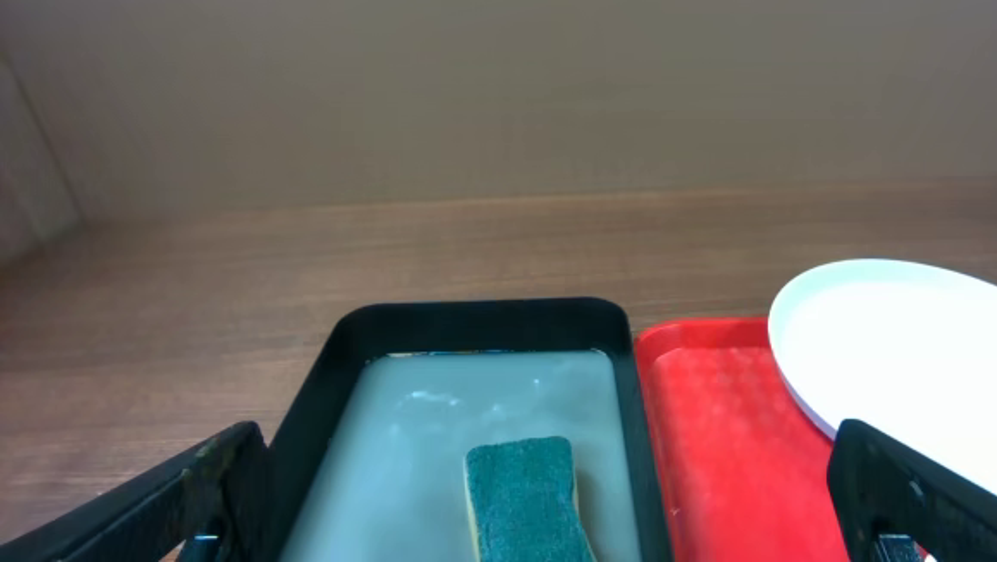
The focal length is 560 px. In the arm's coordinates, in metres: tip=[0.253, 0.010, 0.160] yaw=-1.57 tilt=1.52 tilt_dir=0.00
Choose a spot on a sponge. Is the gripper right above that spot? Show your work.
Sponge: at (527, 497)
Going straight down, the gripper lands: below the image
Error right in the image ~ -0.015 m
Error up in the image ~ 0.101 m
Image right, in the arm's axes = (cos(yaw), sin(yaw)) = (cos(-1.57), sin(-1.57)) = (0.001, -1.000)
Image up, in the arm's axes = (-sin(yaw), cos(yaw)) = (1.000, 0.001)
Move = error right * image right + error up * image up = -0.015 * (0.001, -1.000) + 0.101 * (1.000, 0.001) = (0.101, 0.015) m
New position = tip + move = (0.253, 0.010) + (0.101, 0.015) = (0.354, 0.025) m
Length of the move = sqrt(0.101**2 + 0.015**2) = 0.102 m
Lined up (within 0.02 m)? 0.102 >= 0.02, so no
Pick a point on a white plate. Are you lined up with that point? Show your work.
White plate: at (932, 364)
Going straight down, the gripper lands: below the image
Error right in the image ~ 0.237 m
Error up in the image ~ 0.207 m
Image right, in the arm's axes = (cos(yaw), sin(yaw)) = (cos(-1.57), sin(-1.57)) = (0.001, -1.000)
Image up, in the arm's axes = (-sin(yaw), cos(yaw)) = (1.000, 0.001)
Move = error right * image right + error up * image up = 0.237 * (0.001, -1.000) + 0.207 * (1.000, 0.001) = (0.207, -0.237) m
New position = tip + move = (0.253, 0.010) + (0.207, -0.237) = (0.460, -0.227) m
Length of the move = sqrt(0.207**2 + (-0.237)**2) = 0.315 m
Lined up (within 0.02 m)? 0.315 >= 0.02, so no
